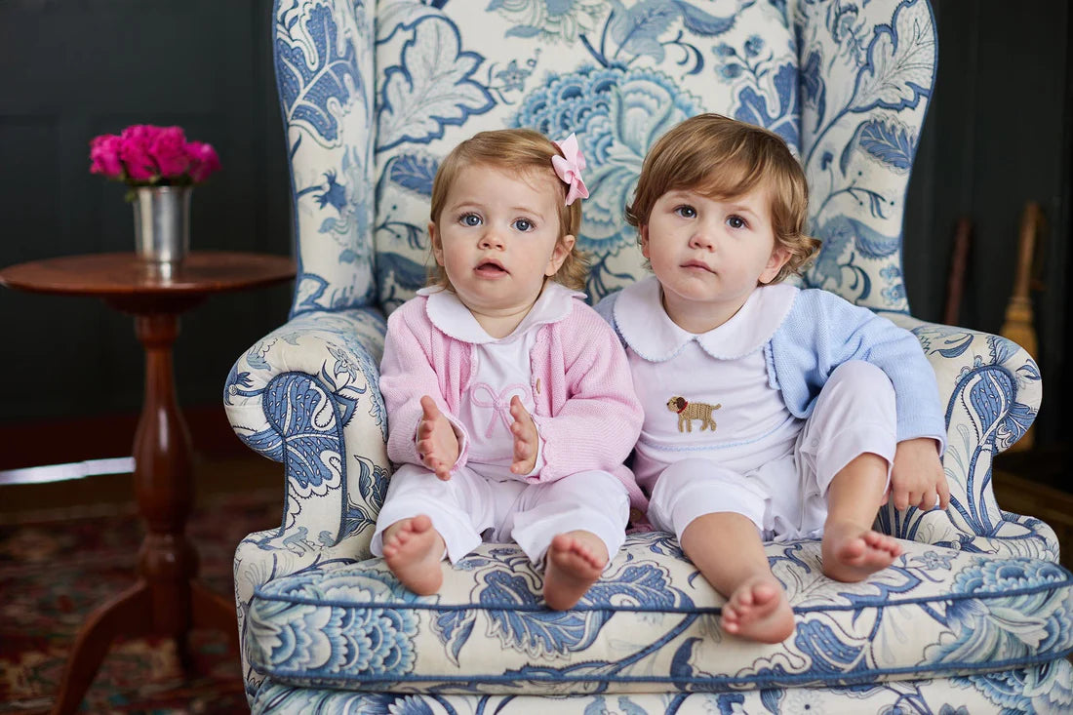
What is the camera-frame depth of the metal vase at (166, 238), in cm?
209.6
